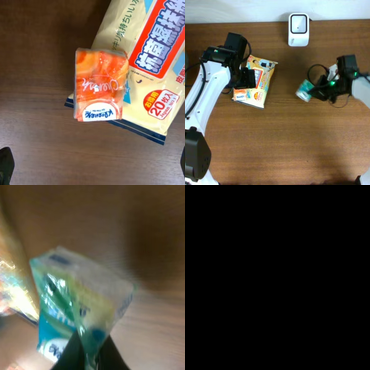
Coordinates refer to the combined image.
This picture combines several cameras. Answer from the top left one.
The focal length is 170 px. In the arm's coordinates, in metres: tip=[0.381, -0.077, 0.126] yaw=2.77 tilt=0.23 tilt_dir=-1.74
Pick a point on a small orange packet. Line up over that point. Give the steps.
Small orange packet: pixel (100, 84)
Where the gripper would land: (101, 108)
Offset right in the picture: about -0.001 m
Offset up in the picture: about 0.027 m
Picture right, in the arm's axes = (cos(yaw), sin(yaw)) = (cos(2.77), sin(2.77)) = (-0.932, 0.363)
Picture up, in the arm's axes = (-sin(yaw), cos(yaw)) = (-0.363, -0.932)
Move = offset right * picture right + offset up * picture up = -0.001 * (-0.932, 0.363) + 0.027 * (-0.363, -0.932) = (-0.009, -0.026) m
Target = tip + move = (0.381, -0.077) + (-0.009, -0.026) = (0.372, -0.103) m
Length of the move = sqrt((-0.009)^2 + (-0.026)^2) = 0.028 m
Lined up before the move (within 0.02 m)? 0.028 >= 0.02, so no
